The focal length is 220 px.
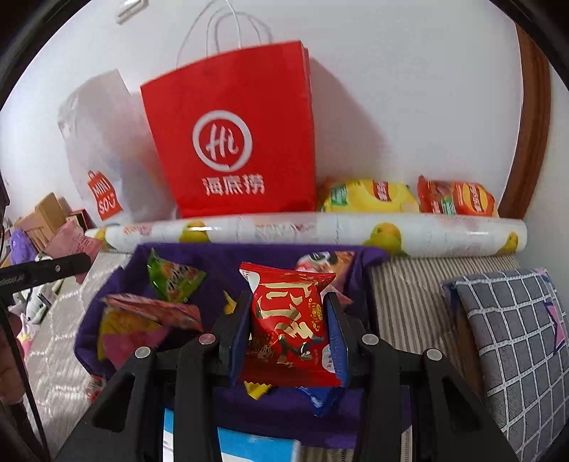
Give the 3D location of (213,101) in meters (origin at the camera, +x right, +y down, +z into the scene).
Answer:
(-0.092, -0.168, 0.212)

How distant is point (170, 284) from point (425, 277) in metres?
0.323

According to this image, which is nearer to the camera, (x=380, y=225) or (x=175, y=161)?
(x=380, y=225)

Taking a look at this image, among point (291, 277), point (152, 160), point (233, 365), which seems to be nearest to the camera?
point (233, 365)

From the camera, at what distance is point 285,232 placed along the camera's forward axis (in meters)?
0.260

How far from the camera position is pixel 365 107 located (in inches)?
11.44

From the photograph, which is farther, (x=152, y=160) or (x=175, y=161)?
(x=152, y=160)

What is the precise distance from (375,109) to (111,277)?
0.475 meters

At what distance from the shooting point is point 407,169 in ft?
1.141

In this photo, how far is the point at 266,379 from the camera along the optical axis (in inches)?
3.47

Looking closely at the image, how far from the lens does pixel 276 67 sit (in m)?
0.183

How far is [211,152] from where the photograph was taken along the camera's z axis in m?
0.259

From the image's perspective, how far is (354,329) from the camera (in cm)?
8.4

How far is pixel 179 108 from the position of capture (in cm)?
21.8

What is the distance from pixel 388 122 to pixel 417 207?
0.494 ft

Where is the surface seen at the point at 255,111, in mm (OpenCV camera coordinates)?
(-39, -151, 219)

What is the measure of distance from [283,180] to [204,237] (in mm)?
129
